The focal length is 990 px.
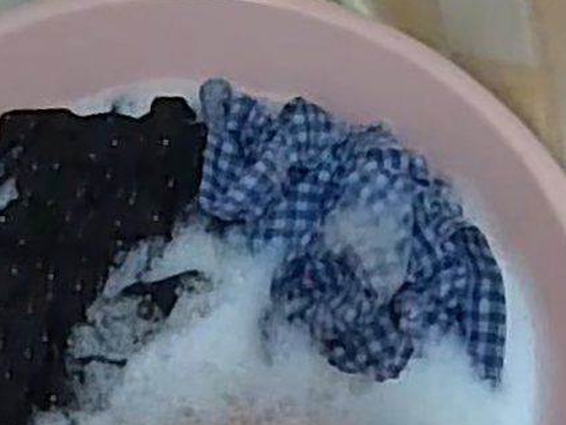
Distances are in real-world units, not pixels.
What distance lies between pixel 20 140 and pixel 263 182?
0.163 m

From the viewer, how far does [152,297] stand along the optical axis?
57.7cm

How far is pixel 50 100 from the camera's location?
65.0cm

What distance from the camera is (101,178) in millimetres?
582

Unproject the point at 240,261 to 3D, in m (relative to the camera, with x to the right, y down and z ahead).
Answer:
(-0.026, 0.029, 0.596)

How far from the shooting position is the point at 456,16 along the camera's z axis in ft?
2.187

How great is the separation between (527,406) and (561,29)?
8.46 inches

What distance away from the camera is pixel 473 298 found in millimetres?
585

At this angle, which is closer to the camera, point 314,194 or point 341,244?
point 341,244

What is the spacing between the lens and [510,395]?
22.76 inches

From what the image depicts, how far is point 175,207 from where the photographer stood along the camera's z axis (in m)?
0.587

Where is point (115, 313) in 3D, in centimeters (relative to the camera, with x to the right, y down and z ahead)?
(-9.7, 5.8, 57.0)

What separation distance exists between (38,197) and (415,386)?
24.4 cm

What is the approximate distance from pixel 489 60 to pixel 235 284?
219 mm

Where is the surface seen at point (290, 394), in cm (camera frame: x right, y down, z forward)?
(0.4, 10.6, 57.5)

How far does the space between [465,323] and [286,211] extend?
0.126m

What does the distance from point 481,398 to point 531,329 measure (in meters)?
0.051

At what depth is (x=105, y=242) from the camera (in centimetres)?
56.6

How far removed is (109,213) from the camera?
0.574 meters

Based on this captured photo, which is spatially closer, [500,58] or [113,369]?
[113,369]

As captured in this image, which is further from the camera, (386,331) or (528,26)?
(528,26)
